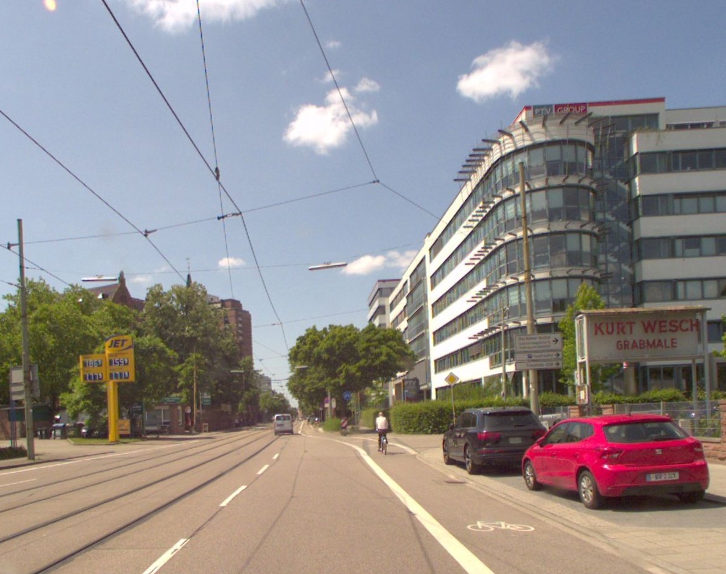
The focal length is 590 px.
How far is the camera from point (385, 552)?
6.38 metres

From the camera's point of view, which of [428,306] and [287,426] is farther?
[428,306]

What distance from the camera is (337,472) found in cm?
1606

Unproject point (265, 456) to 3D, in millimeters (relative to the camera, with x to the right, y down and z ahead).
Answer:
(-3926, 6591, 22754)

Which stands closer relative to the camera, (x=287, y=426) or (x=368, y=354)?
(x=368, y=354)

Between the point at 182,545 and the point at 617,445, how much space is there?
6651mm

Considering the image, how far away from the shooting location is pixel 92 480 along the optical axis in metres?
14.4

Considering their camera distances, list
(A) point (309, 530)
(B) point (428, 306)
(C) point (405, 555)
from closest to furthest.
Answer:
(C) point (405, 555)
(A) point (309, 530)
(B) point (428, 306)

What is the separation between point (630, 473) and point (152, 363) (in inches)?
1999

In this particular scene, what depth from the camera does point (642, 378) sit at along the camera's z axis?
4654 centimetres

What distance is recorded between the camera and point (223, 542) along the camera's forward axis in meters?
6.61

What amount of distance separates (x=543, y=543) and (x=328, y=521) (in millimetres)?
2978

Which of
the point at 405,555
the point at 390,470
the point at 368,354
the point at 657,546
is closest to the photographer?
the point at 405,555

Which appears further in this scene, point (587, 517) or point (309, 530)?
point (587, 517)

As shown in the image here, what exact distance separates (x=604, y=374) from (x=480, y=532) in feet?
113

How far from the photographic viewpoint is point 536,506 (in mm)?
9865

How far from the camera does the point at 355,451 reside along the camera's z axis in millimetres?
23971

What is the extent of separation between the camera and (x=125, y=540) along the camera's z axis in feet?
22.4

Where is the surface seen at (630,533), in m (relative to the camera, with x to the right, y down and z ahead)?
(3.29, 3.03, 7.49)

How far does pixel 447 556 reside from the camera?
6.34 meters

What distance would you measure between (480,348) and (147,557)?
4701 centimetres

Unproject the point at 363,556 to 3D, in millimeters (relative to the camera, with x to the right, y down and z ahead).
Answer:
(4, 2868, 6110)

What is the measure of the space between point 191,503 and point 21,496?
4.59 metres
